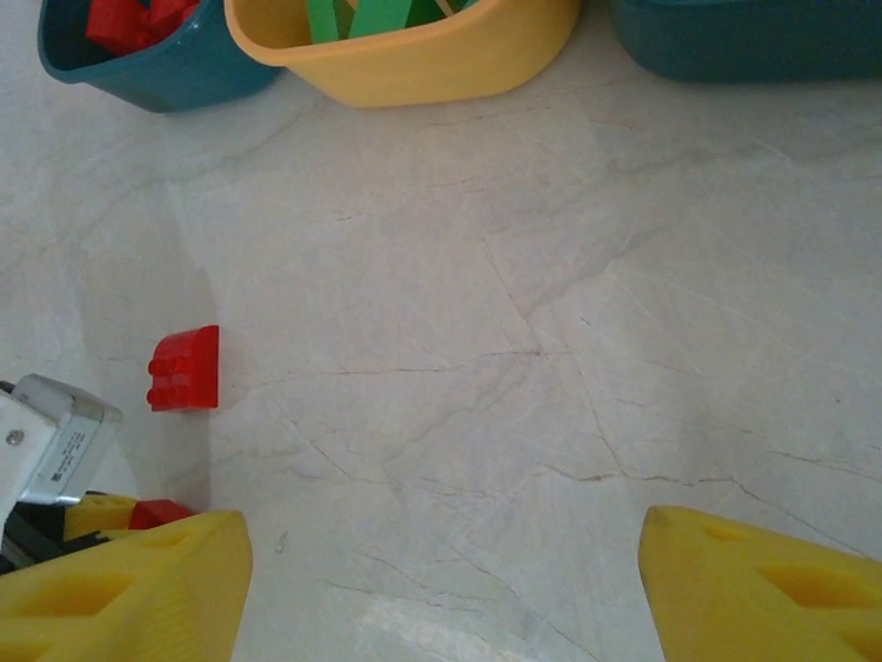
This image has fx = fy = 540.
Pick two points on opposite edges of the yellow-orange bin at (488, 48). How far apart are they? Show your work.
Real span: about 13.5 cm
Edge pixels: (247, 53), (557, 53)
Apparent span = 557 - 247 = 310 px
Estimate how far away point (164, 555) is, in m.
0.07
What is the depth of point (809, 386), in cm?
18.0
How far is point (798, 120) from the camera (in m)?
0.19
